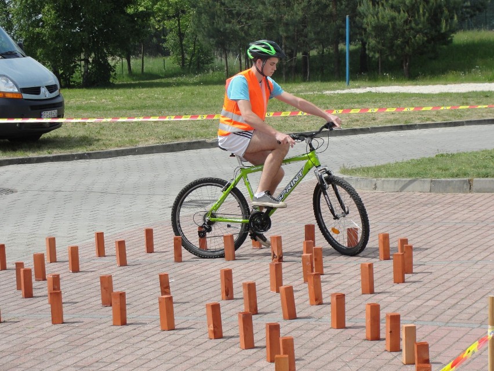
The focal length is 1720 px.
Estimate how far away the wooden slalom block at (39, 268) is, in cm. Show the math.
Edge pixels: (38, 252), (40, 281)
Physical span ~ 22.7 cm
Apparent span = sqrt((40 - 38)**2 + (281 - 252)**2) = 29 px
Depth = focal length * physical span / apparent span = 1720 * 22.7 / 29 = 1346.3 cm
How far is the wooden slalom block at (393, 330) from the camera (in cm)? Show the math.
Edge pixels: (392, 312), (392, 351)
Physical span ~ 20.6 cm
Apparent span = 351 - 312 = 39 px
Depth = focal length * physical span / apparent span = 1720 * 20.6 / 39 = 908.5 cm
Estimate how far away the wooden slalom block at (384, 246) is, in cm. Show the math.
Edge pixels: (383, 232), (384, 260)
Physical span ~ 22.4 cm
Apparent span = sqrt((384 - 383)**2 + (260 - 232)**2) = 28 px
Depth = focal length * physical span / apparent span = 1720 * 22.4 / 28 = 1376.0 cm
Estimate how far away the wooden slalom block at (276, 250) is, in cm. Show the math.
Edge pixels: (276, 235), (278, 262)
Physical span ~ 22.2 cm
Apparent span = sqrt((278 - 276)**2 + (262 - 235)**2) = 27 px
Depth = focal length * physical span / apparent span = 1720 * 22.2 / 27 = 1414.2 cm
